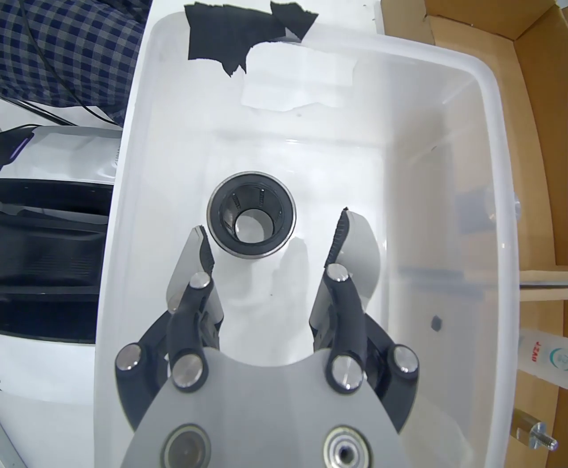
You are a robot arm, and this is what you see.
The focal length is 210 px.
Distance of the spot at (500, 233) from the lens (centimeters)? Leave out the unit.
10.0
Find the distance between the spot at (356, 187) and the camera. I need it in centimeters. Leave out the unit.
19.9
What's the camera-distance offset of the spot at (194, 144) beyond the spot at (186, 13) (centimeters)? Leave out the unit.
8.9
Is the spot at (457, 372) nearer than 5.4 centimetres to the camera or not? True or false?
False.
Please compute the straight-line distance between the spot at (55, 308) and the spot at (186, 13). I need it in centimeters. Leave out the unit.
63.8
I'd like the distance from the camera to the spot at (275, 275). I need it in centimeters. Leave out the unit.
18.4
How far from the camera would you say the spot at (55, 308) is (centimeters)? Leave out the unit.
44.4
